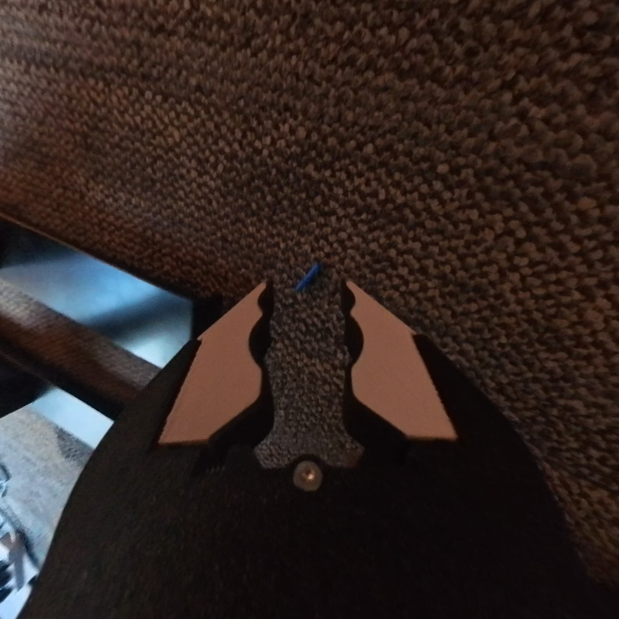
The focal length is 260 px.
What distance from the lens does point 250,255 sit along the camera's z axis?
7.39 inches

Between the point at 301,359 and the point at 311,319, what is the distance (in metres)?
0.04

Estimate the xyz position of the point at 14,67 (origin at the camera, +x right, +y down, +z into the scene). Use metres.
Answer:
(-0.233, -0.190, 0.205)

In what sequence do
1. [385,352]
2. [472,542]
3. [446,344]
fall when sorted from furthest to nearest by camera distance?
[446,344] > [385,352] > [472,542]

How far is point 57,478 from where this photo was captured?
1.594 feet

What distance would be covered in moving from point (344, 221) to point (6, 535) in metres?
1.24

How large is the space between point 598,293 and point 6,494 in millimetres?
1140

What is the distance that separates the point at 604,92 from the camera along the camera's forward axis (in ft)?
0.34

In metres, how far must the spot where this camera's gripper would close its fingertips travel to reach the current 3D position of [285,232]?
0.04

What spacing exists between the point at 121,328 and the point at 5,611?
1.96 meters

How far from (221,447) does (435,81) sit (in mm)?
171

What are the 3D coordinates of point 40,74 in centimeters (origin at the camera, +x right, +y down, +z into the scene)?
(-20.5, -17.9, 19.8)

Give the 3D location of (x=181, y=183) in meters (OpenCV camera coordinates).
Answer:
(-0.092, -0.091, 0.187)

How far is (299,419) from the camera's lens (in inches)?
8.83

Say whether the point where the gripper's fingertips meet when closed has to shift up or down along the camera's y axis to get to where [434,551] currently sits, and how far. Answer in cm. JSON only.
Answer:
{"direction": "down", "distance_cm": 5.3}

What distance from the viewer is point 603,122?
10.7cm

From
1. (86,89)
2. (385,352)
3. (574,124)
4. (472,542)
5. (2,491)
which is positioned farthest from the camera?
(2,491)

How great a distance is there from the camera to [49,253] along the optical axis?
0.724ft

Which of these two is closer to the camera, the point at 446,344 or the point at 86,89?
the point at 446,344

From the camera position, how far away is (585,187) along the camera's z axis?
0.378 feet

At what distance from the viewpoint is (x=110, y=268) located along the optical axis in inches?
7.85

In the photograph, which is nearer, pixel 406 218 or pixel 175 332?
pixel 406 218

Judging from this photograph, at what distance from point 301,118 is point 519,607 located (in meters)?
0.19

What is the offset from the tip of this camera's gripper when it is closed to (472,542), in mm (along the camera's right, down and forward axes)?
(27, 53, -110)

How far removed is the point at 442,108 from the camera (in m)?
0.12

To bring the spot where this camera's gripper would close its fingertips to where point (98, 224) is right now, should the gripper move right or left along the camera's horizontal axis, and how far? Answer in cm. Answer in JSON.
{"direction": "left", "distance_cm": 18.6}
